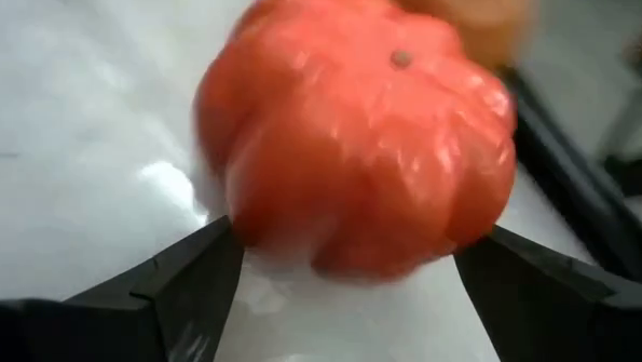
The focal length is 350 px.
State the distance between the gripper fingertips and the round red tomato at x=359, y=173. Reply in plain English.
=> It measures 4.4 centimetres.
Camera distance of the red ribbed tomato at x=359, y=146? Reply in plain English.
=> Roughly 6.8 centimetres from the viewpoint.
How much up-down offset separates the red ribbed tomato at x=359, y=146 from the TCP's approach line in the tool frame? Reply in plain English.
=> I'd say 3.6 centimetres up.
